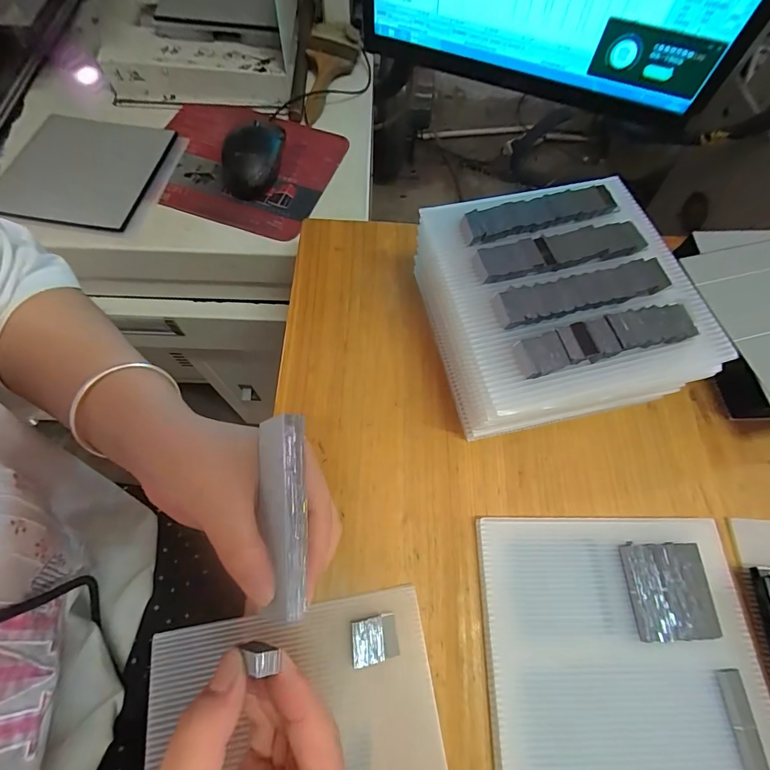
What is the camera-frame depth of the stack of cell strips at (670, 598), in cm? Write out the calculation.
Opposite edges: (659, 543), (682, 641)
True size across the line of sight ~ 6.3 cm
Apparent size = sqrt((682 - 659)**2 + (641 - 543)**2) = 101 px
Focal length ~ 390 px
Distance = focal length * true size / apparent size = 390 * 6.3 / 101 = 24.3 cm
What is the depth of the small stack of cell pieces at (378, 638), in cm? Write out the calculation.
Opposite edges: (374, 615), (374, 665)
True size across the line of sight ~ 3.0 cm
Apparent size = 665 - 615 = 50 px
Distance = focal length * true size / apparent size = 390 * 3.0 / 50 = 23.4 cm
